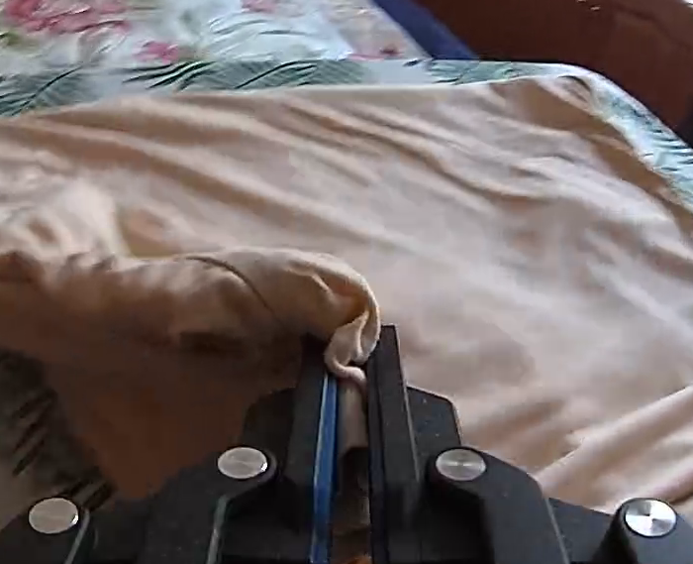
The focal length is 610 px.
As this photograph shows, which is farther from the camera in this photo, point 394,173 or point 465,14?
point 465,14

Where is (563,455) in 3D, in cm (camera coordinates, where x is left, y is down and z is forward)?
(-8.6, 7.1, 22.8)

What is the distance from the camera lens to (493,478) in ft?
0.240

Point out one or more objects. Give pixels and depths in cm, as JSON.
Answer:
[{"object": "beige garment", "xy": [468, 225], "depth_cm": 32.6}, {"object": "floral quilt", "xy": [92, 17], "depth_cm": 99.9}, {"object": "wooden sideboard", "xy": [666, 37], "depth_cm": 125.3}]

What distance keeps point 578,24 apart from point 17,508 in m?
1.676

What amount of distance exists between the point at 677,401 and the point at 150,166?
0.286m

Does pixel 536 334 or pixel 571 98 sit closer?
pixel 536 334

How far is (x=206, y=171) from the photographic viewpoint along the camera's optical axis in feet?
1.012

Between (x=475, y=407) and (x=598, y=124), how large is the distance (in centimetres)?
27.9

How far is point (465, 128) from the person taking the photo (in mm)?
397

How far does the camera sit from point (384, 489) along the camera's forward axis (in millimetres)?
76

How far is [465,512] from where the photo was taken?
0.071 m

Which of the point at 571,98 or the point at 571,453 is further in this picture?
the point at 571,98

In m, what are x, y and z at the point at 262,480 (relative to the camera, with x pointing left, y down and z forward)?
(0.010, 0.025, 0.074)

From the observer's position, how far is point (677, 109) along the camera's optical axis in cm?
129.2

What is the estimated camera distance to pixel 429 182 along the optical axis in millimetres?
347

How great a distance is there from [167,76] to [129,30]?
0.737 metres

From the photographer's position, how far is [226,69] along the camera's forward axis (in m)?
0.401
